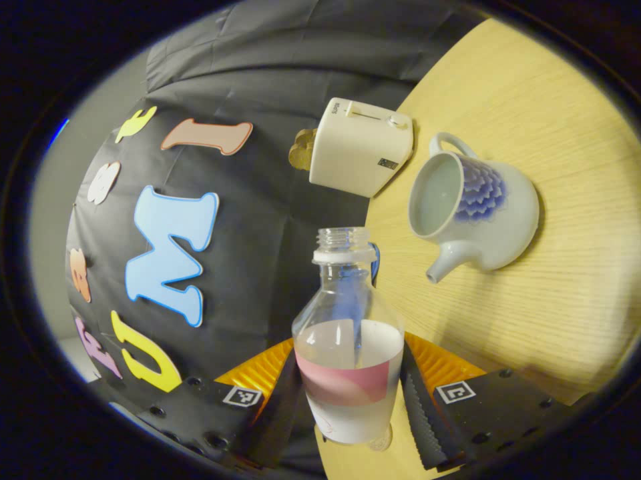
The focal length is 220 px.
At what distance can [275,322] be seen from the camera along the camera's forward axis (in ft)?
1.591

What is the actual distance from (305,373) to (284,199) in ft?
1.623

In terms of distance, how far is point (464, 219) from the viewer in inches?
3.24

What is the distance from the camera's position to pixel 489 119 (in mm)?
123

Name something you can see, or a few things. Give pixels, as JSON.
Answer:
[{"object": "bench", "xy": [583, 267]}]

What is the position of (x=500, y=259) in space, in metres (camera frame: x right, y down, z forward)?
(0.100, 0.012, 0.088)

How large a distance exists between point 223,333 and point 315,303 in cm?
50.9

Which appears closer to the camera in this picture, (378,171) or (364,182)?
(378,171)

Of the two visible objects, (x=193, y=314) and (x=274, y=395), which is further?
(x=193, y=314)

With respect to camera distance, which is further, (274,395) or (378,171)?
(378,171)

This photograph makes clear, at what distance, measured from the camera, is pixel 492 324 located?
0.099 m

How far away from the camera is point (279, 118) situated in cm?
59.2

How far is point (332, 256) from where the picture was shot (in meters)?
0.093

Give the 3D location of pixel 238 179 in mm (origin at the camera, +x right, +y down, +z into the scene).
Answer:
(-230, -187, 536)

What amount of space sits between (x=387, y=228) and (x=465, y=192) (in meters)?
0.321

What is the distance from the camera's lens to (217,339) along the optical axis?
46.4 cm

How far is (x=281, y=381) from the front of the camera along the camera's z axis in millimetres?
76

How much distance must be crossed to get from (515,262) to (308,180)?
0.526m
